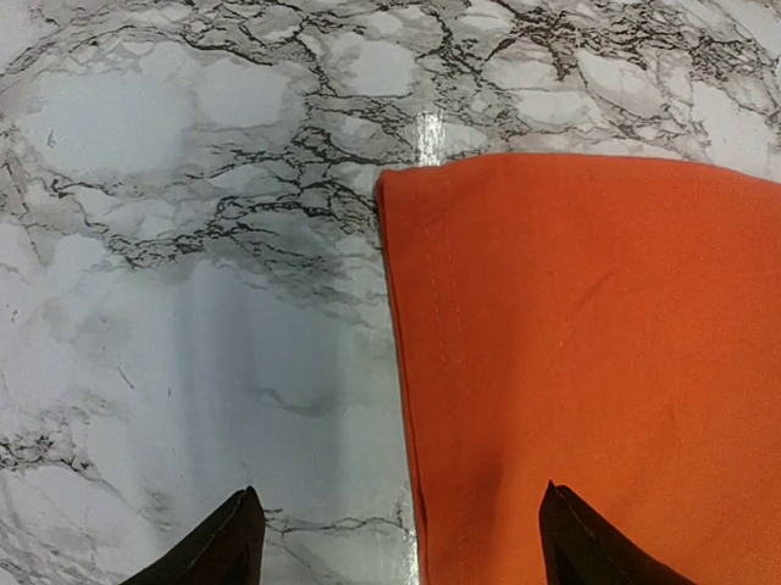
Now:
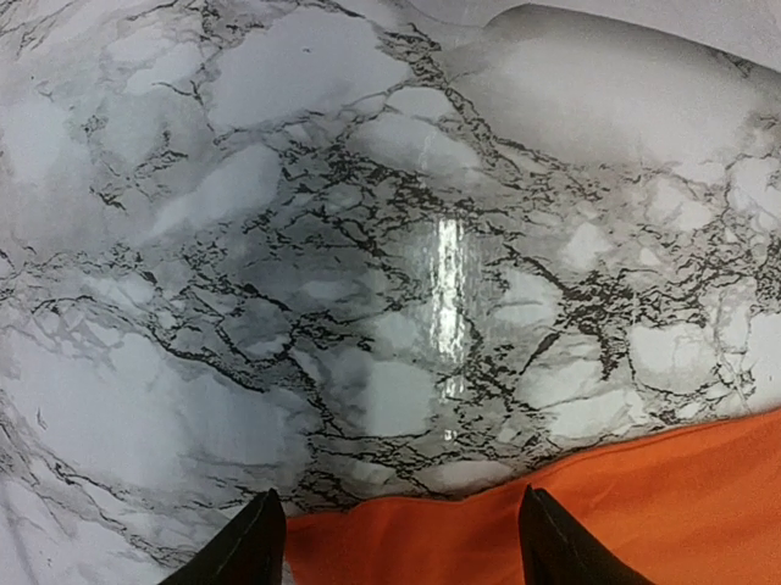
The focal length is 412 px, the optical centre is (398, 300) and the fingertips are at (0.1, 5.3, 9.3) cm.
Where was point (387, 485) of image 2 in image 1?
[373, 139]
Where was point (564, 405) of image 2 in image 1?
[527, 91]
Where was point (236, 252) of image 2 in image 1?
out of view
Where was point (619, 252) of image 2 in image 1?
[558, 1]
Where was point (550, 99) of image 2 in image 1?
out of view
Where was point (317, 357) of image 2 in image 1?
[320, 39]
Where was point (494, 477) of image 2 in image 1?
[472, 141]
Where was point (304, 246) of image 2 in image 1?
out of view
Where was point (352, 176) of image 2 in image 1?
out of view
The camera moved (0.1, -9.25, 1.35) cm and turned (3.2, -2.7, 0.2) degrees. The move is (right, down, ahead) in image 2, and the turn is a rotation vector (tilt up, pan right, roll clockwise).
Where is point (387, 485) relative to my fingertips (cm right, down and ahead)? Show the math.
Same point in image 1: (373, 139)
Lens distortion: small
Corrected for the turn = (373, 139) rotated by (-3.2, 2.7, -0.2) degrees = (392, 165)
Disparity in y = 165 − 485 = -320 px
Pixels from centre = 165 − 300 = -135 px
Depth = (focal length × move down − pixels from centre × move ahead) ÷ disparity = (412 × (-9.25) − (-135) × 1.35) ÷ (-320) = (-3811 − (-182.25)) ÷ (-320) = -3628.75 ÷ (-320) = 11.3 cm
Right of the camera ≈ -0.3 cm
Down from the camera ≈ 5.4 cm
Offset = (right, down, depth) − fingertips = (-0.3, 5.4, 11.3) − (0.1, 5.3, 9.3) = (-0.4, 0.1, 2.0) cm
Between the fingers? no
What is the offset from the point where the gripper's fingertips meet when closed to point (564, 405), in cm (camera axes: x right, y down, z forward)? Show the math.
Same point in image 1: (527, 91)
Lens distortion: too large to triangulate
Depth by eye ≈ 10.8 cm
Right of the camera ≈ 4.7 cm
Down from the camera ≈ 3.0 cm
Offset = (right, down, depth) − fingertips = (4.7, 3.0, 10.8) − (0.1, 5.3, 9.3) = (4.6, -2.3, 1.5) cm
Between the fingers? no
